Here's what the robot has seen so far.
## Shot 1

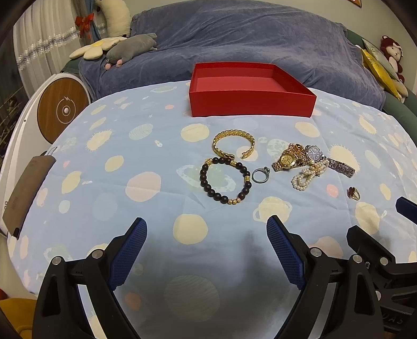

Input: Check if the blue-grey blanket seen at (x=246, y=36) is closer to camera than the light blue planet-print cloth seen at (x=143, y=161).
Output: no
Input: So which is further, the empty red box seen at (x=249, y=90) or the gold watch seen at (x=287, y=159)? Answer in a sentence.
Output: That would be the empty red box.
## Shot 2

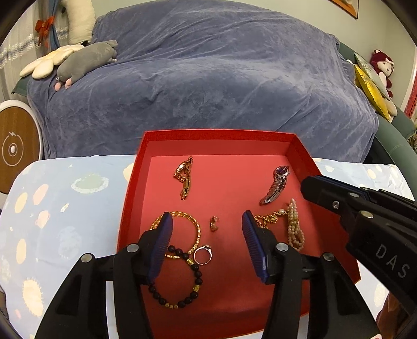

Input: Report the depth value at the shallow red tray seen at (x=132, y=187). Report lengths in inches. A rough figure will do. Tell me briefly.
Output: Somewhere near 7 inches.
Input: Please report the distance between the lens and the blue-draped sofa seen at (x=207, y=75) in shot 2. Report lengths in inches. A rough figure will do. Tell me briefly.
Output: 23 inches.
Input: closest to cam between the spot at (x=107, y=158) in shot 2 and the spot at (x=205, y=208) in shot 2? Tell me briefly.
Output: The spot at (x=205, y=208) in shot 2.
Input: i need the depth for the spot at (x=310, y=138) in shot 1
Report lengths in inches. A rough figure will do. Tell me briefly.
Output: 9 inches, roughly.
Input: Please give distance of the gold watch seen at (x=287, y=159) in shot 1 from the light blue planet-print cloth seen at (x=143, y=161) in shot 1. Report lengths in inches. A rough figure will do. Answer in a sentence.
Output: My estimate is 8 inches.
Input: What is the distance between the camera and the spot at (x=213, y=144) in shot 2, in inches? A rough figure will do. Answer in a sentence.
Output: I'd estimate 10 inches.
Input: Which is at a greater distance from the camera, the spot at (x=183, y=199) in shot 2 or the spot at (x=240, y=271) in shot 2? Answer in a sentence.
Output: The spot at (x=183, y=199) in shot 2 is farther.
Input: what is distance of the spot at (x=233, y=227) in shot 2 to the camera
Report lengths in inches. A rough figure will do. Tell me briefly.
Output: Depth: 7 inches.
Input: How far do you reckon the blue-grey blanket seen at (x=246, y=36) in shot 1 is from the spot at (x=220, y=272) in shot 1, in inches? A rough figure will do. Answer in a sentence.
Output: It's about 52 inches.
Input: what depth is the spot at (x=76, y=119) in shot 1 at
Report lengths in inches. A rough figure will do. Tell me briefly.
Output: About 15 inches from the camera.
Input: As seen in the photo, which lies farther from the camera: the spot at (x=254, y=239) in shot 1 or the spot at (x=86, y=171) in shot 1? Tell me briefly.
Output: The spot at (x=86, y=171) in shot 1, by depth.
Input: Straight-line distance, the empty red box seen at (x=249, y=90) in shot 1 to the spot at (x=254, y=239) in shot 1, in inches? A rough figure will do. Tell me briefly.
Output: Straight line: 9 inches.
